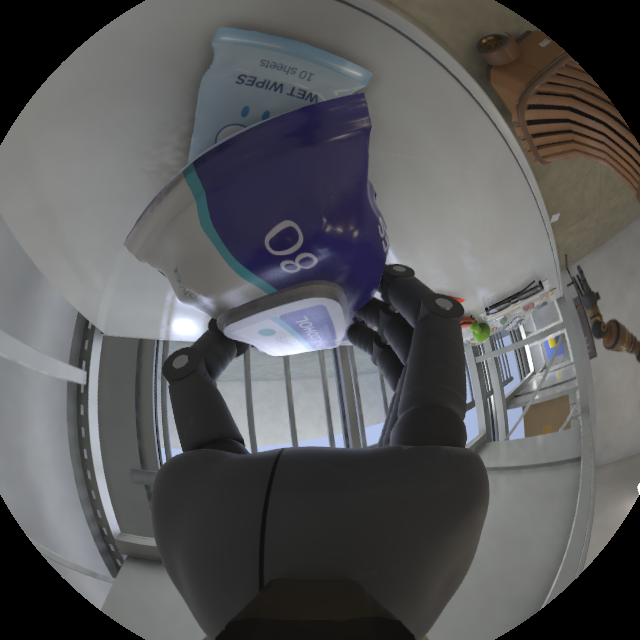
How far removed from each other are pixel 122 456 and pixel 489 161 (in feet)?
2.747

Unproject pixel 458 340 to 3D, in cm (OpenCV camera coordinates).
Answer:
(4.3, 0.6, 5.9)

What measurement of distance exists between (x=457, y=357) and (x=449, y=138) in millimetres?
118

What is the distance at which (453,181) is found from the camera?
4.14 inches

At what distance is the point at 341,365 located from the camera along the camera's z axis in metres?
0.776

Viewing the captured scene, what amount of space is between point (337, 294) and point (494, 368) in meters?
0.988

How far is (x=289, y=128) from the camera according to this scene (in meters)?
0.043

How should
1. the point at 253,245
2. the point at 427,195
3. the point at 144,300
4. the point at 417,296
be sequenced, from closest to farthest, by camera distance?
the point at 253,245 < the point at 417,296 < the point at 427,195 < the point at 144,300

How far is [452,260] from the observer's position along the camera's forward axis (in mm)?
197

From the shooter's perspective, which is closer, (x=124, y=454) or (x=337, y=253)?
(x=337, y=253)

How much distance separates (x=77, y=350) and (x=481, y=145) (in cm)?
57.0

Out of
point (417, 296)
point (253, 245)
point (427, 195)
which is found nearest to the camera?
point (253, 245)

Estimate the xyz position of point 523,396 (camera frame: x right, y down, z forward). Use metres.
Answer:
(0.968, 0.364, 0.679)

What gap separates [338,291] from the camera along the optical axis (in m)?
0.080

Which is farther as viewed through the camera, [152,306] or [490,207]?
[152,306]

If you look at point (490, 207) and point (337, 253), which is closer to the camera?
point (337, 253)

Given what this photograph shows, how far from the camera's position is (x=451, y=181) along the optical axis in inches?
4.15

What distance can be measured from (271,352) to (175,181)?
11.0cm

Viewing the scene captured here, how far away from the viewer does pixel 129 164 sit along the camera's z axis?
0.208 ft

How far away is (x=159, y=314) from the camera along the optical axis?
8.98 inches

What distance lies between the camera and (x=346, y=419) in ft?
2.362

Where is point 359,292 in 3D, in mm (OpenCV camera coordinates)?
(17, -12, 92)

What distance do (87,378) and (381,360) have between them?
462 mm
